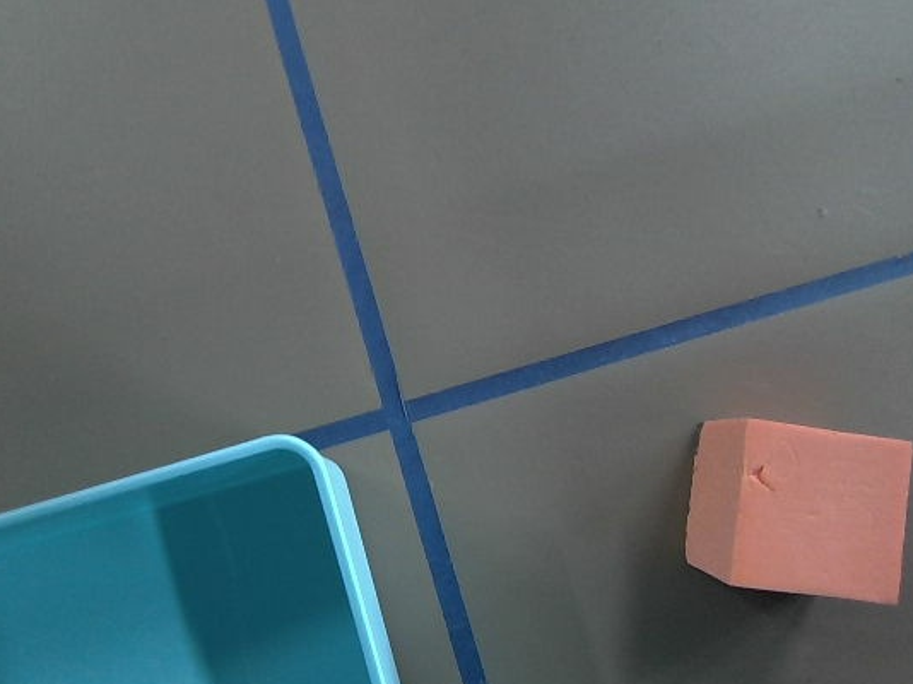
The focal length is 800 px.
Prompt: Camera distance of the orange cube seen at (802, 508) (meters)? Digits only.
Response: 0.288

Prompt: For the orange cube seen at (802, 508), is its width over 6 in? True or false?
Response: False

